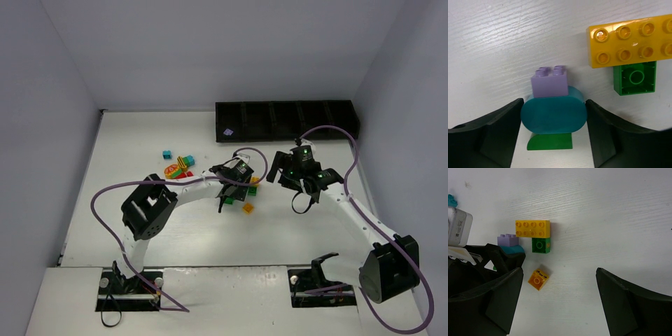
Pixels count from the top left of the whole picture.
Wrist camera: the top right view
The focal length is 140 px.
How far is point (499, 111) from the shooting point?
10.3cm

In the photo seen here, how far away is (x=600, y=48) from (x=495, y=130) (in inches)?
3.60

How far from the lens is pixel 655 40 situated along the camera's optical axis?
0.318 ft

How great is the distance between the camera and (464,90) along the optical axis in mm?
158

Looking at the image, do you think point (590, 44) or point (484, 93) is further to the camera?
point (484, 93)

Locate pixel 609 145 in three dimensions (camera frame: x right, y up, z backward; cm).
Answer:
(3.0, -3.5, -7.9)

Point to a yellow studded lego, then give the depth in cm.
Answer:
[630, 40], 9.8 cm

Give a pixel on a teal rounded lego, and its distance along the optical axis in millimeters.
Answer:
(554,114), 125 millimeters

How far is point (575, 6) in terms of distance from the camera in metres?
0.127

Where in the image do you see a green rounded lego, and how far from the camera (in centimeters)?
(550, 141), 13.5 centimeters

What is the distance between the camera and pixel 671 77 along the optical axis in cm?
14.0

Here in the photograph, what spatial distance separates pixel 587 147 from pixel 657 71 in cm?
11.8

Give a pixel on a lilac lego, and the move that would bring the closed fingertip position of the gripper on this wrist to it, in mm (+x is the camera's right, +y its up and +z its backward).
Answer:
(549, 83), offset (-2, 19, 33)

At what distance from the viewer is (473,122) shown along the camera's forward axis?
0.084 metres

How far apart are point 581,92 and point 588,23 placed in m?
0.069

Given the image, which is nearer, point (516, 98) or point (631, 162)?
point (631, 162)

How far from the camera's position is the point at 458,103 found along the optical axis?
0.536ft

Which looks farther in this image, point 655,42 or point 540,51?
point 540,51

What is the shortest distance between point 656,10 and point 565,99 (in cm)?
11.6

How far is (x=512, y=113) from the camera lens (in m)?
0.115

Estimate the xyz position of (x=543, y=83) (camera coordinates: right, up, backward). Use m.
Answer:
(-0.013, 0.002, -0.117)
